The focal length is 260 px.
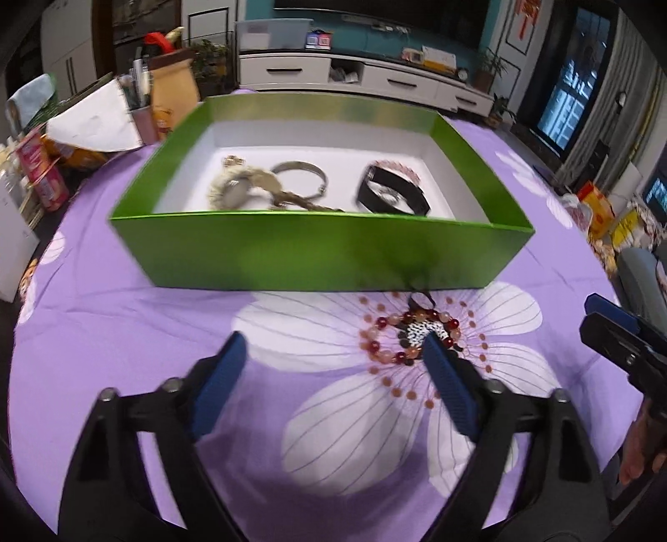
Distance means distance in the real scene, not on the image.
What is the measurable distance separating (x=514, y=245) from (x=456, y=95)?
2122mm

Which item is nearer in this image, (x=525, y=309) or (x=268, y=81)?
(x=525, y=309)

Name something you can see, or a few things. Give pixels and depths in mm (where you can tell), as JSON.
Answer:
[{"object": "silver bangle", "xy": [300, 177]}, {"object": "green box", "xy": [291, 249], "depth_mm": 138}, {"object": "black watch", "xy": [387, 192]}, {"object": "pen holder", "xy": [141, 116], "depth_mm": 245}]

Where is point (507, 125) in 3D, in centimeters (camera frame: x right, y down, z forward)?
(191.4, -152.7, 201.3)

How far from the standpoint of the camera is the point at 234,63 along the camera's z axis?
129.5 centimetres

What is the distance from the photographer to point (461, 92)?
5.012 ft

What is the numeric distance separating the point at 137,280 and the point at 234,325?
0.096 metres

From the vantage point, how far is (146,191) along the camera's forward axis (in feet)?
0.463

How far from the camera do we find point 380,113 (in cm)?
25.8

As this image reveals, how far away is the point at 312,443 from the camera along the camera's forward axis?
11.9 cm

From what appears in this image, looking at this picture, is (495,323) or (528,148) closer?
(495,323)

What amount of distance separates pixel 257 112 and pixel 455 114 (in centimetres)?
220.0

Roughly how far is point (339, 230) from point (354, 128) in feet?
0.678

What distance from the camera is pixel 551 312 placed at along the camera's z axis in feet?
0.624

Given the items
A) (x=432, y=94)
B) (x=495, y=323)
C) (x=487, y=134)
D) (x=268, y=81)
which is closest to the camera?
(x=495, y=323)

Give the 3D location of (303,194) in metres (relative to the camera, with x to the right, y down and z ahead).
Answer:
(-0.029, -0.067, 0.236)

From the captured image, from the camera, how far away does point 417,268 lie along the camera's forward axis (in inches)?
6.38

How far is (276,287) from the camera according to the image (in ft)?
0.554
